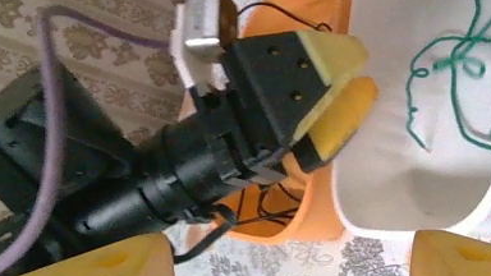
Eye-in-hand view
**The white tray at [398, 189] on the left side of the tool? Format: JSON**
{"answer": false}

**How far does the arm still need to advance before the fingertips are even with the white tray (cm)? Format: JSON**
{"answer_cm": 22.0}

